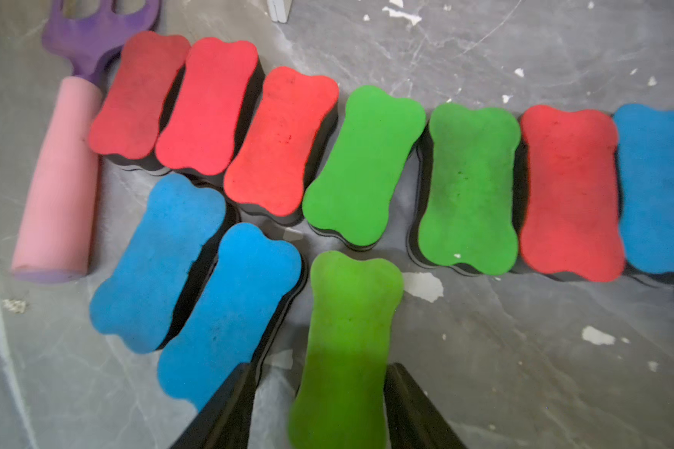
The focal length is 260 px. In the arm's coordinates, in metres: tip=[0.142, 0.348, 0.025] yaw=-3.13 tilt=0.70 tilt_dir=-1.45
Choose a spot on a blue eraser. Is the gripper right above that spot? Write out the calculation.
Blue eraser: at (252, 285)
Spot straight below the gripper: (316, 377)
Gap right in the picture ≈ -0.028 m
Gap up in the picture ≈ 0.031 m
Picture right, in the arm's axes = (cos(yaw), sin(yaw)) = (cos(-3.13), sin(-3.13)) = (-1.000, -0.012)
Picture up, in the arm's axes = (-sin(yaw), cos(yaw)) = (0.012, -1.000)
Move = gap right × picture right + gap up × picture up = -0.028 × (-1.000, -0.012) + 0.031 × (0.012, -1.000) = (0.028, -0.031) m
Target = tip + move = (0.142, 0.348) + (0.028, -0.031) = (0.170, 0.317) m
Length of the move = √(0.028² + (-0.031)²) = 0.042 m
Lined up (within 0.02 m)? 0.042 ≥ 0.02, so no
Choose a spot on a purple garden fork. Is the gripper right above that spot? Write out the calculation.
Purple garden fork: at (54, 235)
Spot straight below the gripper: (316, 377)
Gap right in the picture ≈ -0.122 m
Gap up in the picture ≈ 0.051 m
Picture right, in the arm's axes = (cos(yaw), sin(yaw)) = (cos(-3.13), sin(-3.13)) = (-1.000, -0.012)
Picture up, in the arm's axes = (-sin(yaw), cos(yaw)) = (0.012, -1.000)
Move = gap right × picture right + gap up × picture up = -0.122 × (-1.000, -0.012) + 0.051 × (0.012, -1.000) = (0.123, -0.050) m
Target = tip + move = (0.142, 0.348) + (0.123, -0.050) = (0.265, 0.298) m
Length of the move = √(0.123² + (-0.050)²) = 0.133 m
Lined up (within 0.02 m)? 0.133 ≥ 0.02, so no
